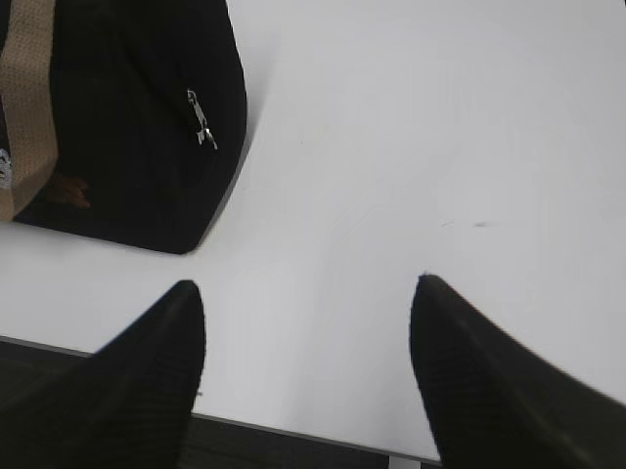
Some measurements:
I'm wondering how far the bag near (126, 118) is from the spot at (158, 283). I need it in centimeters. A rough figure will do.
roughly 13 centimeters
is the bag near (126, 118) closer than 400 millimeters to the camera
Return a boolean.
true
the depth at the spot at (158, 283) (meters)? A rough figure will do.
roughly 0.35 meters
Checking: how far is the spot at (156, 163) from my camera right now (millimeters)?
roughly 306 millimeters
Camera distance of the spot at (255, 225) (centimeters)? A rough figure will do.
roughly 38 centimeters
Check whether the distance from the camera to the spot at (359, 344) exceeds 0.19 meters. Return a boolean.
true
